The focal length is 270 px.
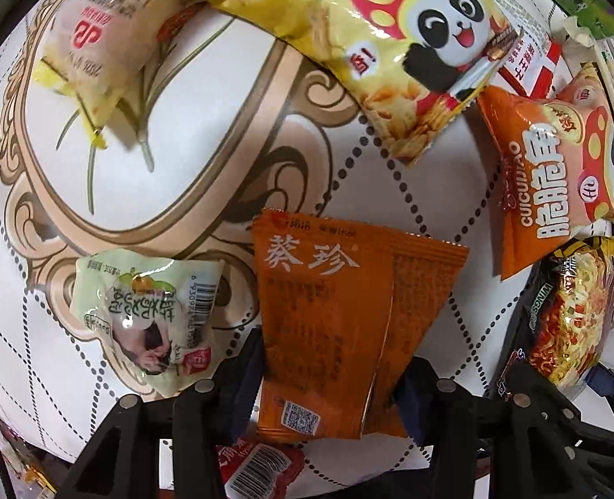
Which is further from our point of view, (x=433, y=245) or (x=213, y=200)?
(x=213, y=200)

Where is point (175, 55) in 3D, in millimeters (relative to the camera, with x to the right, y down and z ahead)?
(-59, -86, 86)

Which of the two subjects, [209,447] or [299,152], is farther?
[299,152]

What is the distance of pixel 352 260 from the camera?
78 millimetres

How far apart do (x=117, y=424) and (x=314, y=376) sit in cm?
7.0

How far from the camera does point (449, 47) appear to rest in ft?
0.211

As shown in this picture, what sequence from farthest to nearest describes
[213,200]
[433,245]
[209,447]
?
[213,200], [433,245], [209,447]

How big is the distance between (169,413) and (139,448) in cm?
1.7

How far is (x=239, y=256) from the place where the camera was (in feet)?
0.361

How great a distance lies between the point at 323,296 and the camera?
0.082 meters

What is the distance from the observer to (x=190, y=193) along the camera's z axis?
102 mm

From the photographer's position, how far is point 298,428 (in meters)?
0.094

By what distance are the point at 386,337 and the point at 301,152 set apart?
0.255 ft

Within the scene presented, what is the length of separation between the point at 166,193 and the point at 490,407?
141 mm

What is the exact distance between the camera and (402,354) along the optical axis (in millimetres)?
80

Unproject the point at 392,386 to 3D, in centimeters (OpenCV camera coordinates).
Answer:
(3.0, 4.9, 8.4)

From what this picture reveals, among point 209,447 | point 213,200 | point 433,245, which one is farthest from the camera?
point 213,200

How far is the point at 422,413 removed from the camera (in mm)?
62

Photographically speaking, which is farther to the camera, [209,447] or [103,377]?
[103,377]

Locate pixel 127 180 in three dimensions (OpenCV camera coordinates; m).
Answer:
(-0.078, -0.031, 0.095)

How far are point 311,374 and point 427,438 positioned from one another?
1.85 inches

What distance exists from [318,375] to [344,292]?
0.112 feet

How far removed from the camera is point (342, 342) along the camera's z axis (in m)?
0.083
